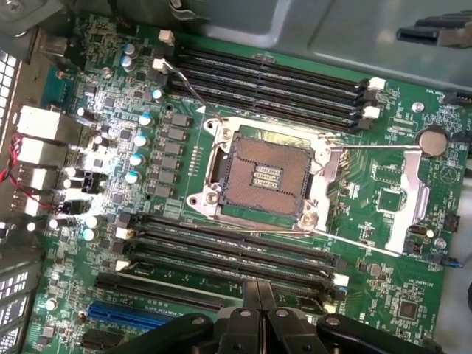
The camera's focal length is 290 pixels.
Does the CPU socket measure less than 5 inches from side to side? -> Yes
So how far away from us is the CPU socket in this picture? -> 8.3 inches
